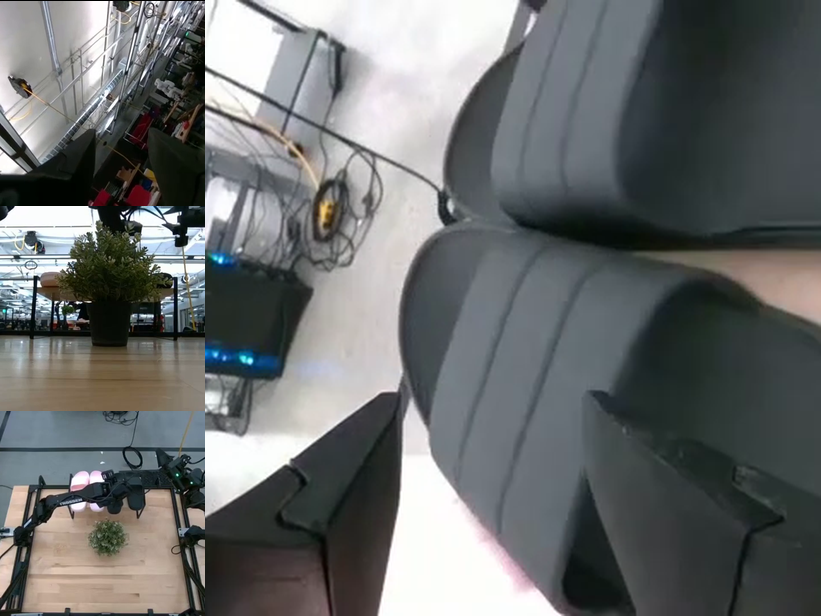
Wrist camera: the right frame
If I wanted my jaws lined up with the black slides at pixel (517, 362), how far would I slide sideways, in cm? Looks like 1.2 centimeters right.
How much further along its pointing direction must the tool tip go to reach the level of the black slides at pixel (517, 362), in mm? Roughly 40 millimeters ahead of the tips.
